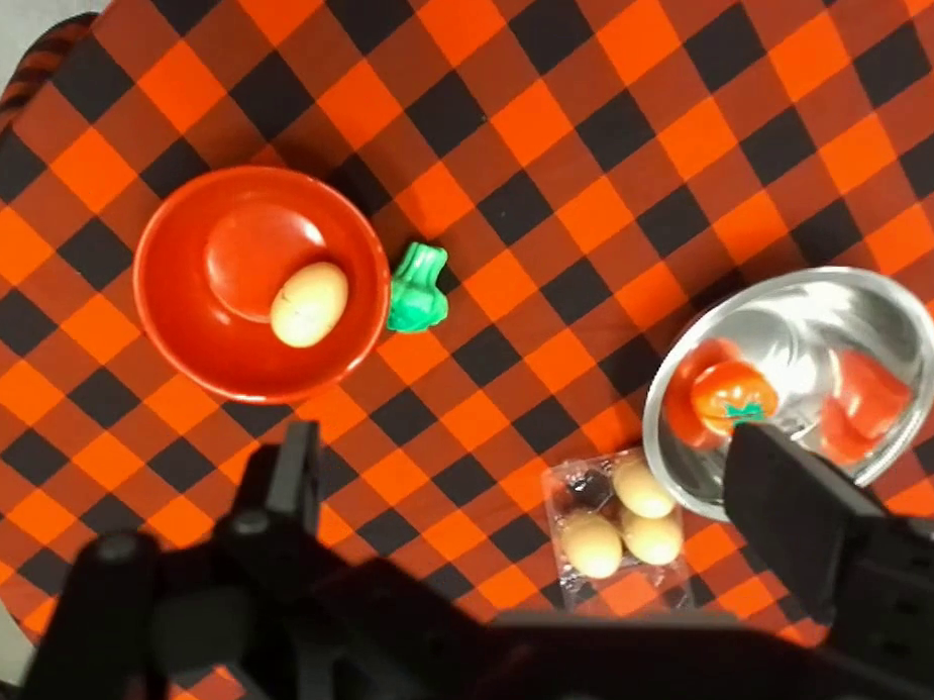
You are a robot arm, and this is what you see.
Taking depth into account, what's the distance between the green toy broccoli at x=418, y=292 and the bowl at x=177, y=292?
Approx. 6.5in
